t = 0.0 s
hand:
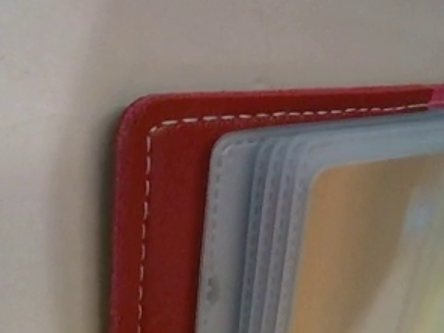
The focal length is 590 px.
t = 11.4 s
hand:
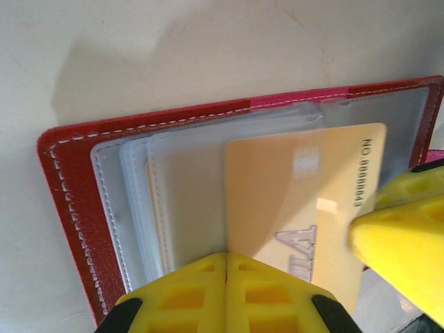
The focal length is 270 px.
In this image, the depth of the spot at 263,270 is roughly 7.7 cm.
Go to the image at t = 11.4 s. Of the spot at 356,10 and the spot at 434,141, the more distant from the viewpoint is the spot at 434,141.
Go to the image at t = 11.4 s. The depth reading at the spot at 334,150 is 8.9 cm.
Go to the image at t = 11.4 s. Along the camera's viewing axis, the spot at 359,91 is 10.7 cm out.
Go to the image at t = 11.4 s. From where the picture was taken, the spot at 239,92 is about 8.5 cm away.
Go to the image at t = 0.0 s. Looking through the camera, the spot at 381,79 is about 10.5 cm away.
